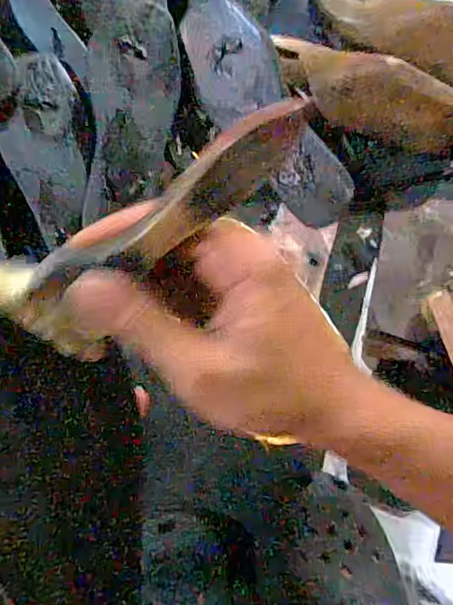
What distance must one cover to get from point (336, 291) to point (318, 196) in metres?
0.10

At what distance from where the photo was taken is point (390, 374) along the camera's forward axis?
515 millimetres

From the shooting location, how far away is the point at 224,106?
527 millimetres

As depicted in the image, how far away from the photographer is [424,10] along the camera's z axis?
0.52 m

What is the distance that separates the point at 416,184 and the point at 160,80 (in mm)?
293

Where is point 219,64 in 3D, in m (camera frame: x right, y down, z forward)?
(-0.008, -0.250, 0.515)

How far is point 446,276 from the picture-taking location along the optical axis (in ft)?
1.73

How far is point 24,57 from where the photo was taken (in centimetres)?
50.6

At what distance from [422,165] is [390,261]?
10.9 cm

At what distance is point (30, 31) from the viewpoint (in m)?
0.51

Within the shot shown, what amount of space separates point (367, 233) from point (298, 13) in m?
0.27

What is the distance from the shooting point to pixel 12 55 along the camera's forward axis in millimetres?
503

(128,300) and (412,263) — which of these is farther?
(412,263)

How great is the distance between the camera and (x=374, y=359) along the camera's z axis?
0.52 metres

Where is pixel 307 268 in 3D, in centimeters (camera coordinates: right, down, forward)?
(8.4, -3.7, 53.1)

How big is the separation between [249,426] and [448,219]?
1.382ft

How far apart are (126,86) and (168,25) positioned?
0.08 meters

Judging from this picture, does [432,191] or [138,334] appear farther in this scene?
[432,191]

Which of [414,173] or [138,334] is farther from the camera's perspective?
[414,173]

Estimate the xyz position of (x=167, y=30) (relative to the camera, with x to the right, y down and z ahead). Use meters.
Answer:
(-0.063, -0.289, 0.517)

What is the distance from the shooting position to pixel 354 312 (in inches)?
20.70
